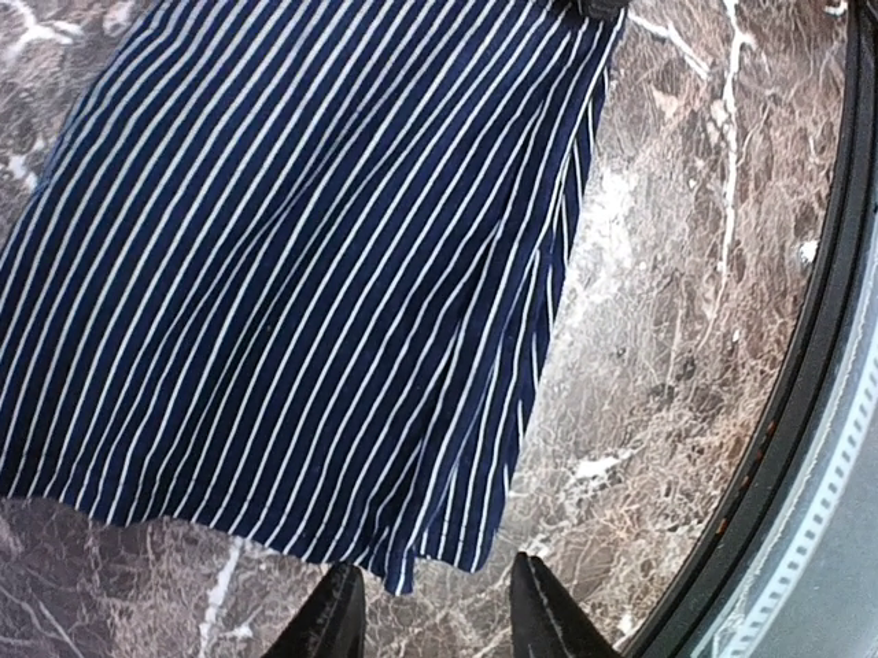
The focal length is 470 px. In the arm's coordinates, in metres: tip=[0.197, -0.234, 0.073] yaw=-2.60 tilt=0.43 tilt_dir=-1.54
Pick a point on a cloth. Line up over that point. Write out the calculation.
Cloth: pixel (284, 257)
Spot straight below the gripper: (400, 490)
Gap right in the picture ≈ -0.034 m
Gap up in the picture ≈ 0.075 m
Picture right, in the arm's axes = (cos(yaw), sin(yaw)) = (cos(-2.60), sin(-2.60)) = (-0.857, -0.516)
Picture up, in the arm's axes = (-sin(yaw), cos(yaw)) = (0.516, -0.857)
Move = gap right · picture right + gap up · picture up = -0.034 · (-0.857, -0.516) + 0.075 · (0.516, -0.857) = (0.068, -0.047) m
Target = tip + move = (0.197, -0.234) + (0.068, -0.047) = (0.265, -0.281) m
Distance to move = √(0.068² + (-0.047)²) = 0.083 m
Lined up before the move (within 0.02 m)? 0.083 ≥ 0.02, so no
